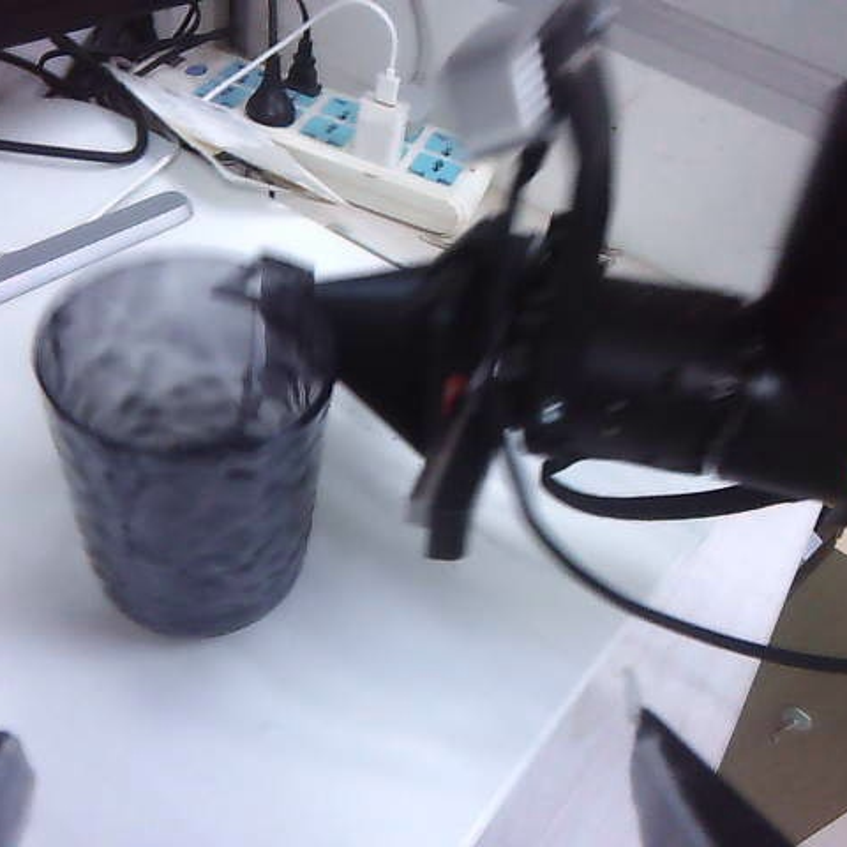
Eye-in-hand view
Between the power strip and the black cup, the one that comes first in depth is the black cup.
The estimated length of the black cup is 12cm.
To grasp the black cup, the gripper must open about 7cm.
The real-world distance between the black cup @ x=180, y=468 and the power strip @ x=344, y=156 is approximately 43cm.
